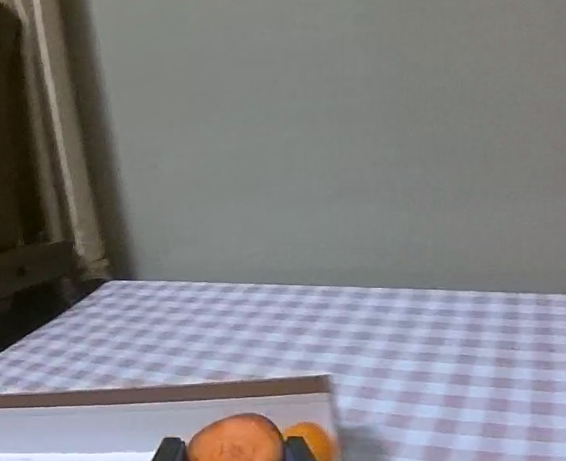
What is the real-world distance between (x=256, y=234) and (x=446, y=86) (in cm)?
27.4

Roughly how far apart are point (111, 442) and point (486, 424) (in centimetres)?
23.0

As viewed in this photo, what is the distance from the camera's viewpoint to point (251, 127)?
0.639 m

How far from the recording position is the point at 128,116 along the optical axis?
0.708 m

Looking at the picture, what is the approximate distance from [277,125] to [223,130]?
69 mm

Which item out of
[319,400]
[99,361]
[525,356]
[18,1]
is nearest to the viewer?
[319,400]

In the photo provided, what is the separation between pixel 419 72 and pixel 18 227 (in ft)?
1.674

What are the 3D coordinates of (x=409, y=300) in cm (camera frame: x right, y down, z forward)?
(11.9, 6.4, 53.2)

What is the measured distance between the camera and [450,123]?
544 mm

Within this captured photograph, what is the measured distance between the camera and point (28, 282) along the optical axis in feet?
2.039

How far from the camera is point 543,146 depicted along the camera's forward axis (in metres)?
0.509

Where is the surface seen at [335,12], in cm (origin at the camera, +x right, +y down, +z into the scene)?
(5.7, -22.6, 56.6)

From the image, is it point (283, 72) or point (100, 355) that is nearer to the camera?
point (100, 355)

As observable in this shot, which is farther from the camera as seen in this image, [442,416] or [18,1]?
[18,1]

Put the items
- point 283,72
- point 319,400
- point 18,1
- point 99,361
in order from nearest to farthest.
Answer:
point 319,400 < point 99,361 < point 283,72 < point 18,1

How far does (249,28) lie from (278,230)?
0.230m

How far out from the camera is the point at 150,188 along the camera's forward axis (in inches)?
28.30

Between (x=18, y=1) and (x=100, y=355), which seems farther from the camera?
(x=18, y=1)

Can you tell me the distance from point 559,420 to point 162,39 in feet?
1.905

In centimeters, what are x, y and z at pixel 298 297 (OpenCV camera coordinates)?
(1.6, 6.7, 57.4)

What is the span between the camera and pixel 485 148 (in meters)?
0.535

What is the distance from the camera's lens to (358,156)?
59.4 centimetres

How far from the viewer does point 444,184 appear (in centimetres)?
56.1
